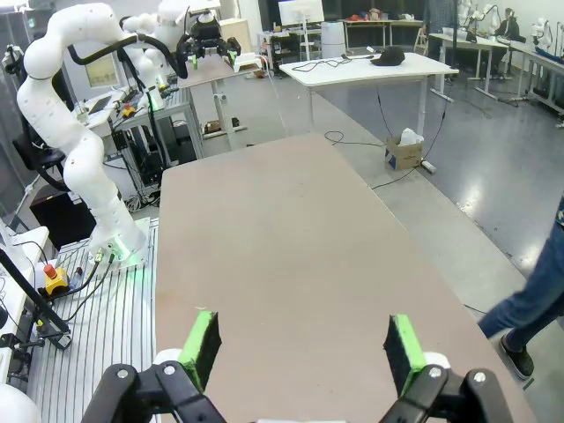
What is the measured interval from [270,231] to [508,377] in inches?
24.62

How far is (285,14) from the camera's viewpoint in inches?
167.10

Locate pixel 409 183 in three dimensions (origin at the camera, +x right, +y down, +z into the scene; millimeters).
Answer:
(1020, -310, 2396)

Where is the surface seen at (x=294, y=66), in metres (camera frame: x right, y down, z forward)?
(0.083, -1.105, 2.054)

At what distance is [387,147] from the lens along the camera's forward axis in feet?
8.02

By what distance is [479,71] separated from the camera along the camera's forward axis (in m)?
4.19

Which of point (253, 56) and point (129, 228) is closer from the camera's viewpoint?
point (129, 228)

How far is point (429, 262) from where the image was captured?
64.2cm

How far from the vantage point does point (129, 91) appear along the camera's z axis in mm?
2705

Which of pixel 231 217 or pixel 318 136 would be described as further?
pixel 318 136

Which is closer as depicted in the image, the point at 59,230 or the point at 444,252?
the point at 444,252

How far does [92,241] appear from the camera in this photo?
0.93 meters

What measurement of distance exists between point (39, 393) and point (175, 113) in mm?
2104

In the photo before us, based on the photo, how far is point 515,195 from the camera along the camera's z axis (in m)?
2.13

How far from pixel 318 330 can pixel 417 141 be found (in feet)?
7.46

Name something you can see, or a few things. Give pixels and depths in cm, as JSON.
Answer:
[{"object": "bare table", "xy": [291, 248], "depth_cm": 73.2}]

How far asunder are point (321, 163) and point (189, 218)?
447mm

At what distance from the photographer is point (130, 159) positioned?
237.7 cm
